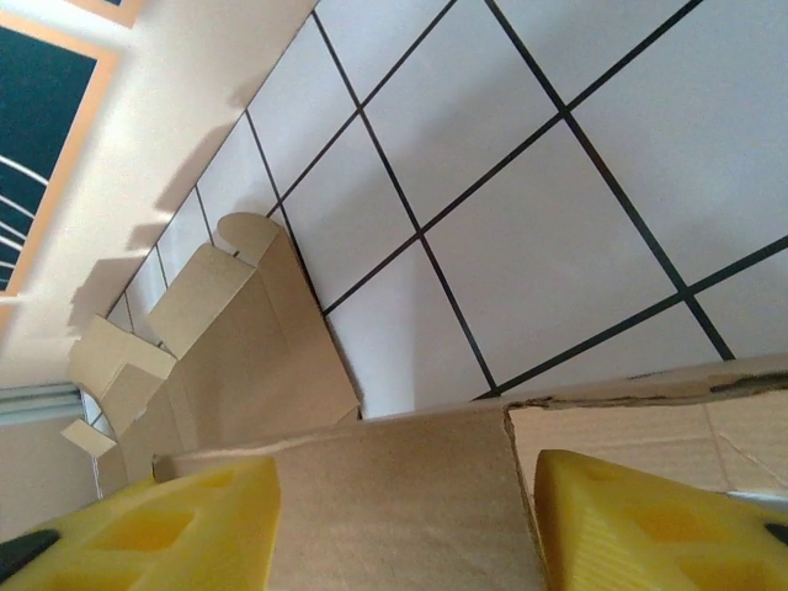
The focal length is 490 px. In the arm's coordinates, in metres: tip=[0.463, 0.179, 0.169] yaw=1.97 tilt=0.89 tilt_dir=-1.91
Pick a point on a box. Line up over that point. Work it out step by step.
Box: pixel (409, 501)
Going straight down, the gripper lands at: (419, 475)
Error right in the image ≈ -0.002 m
Error up in the image ≈ -0.006 m
Image right, in the arm's axes = (cos(yaw), sin(yaw)) = (cos(1.97), sin(1.97)) = (-0.389, 0.921)
Image up, in the arm's axes = (-sin(yaw), cos(yaw)) = (-0.921, -0.389)
Move = error right * image right + error up * image up = -0.002 * (-0.389, 0.921) + (-0.006) * (-0.921, -0.389) = (0.006, 0.000) m
Goal = tip + move = (0.463, 0.179) + (0.006, 0.000) = (0.469, 0.179) m
Length of the move = sqrt(0.006^2 + 0.000^2) = 0.006 m
Lined up before the move (within 0.02 m)? 0.006 < 0.02, so yes
